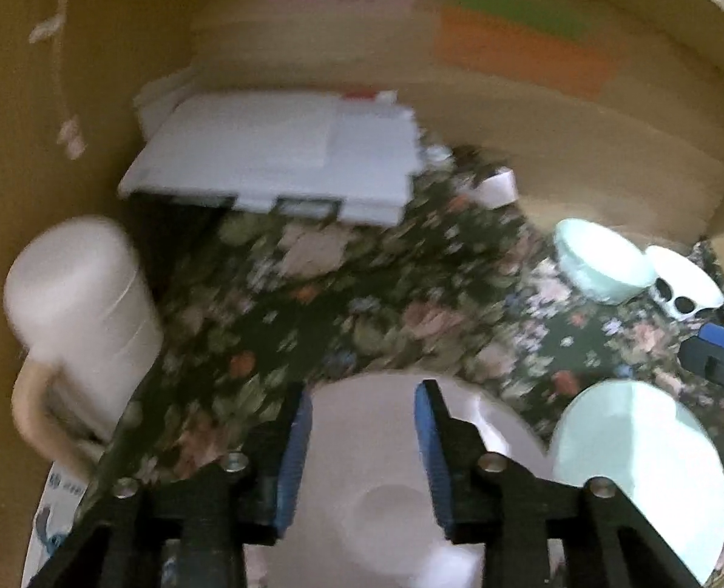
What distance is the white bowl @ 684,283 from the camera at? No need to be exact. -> It's roughly 40 cm from the lens.
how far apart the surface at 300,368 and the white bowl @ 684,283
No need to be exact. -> About 55 cm, straight-line.
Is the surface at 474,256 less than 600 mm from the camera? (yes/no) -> Yes.
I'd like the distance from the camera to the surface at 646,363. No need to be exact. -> Approximately 31 cm.
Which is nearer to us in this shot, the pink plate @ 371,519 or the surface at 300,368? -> The nearer one is the pink plate @ 371,519.
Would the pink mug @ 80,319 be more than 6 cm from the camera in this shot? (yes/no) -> Yes.
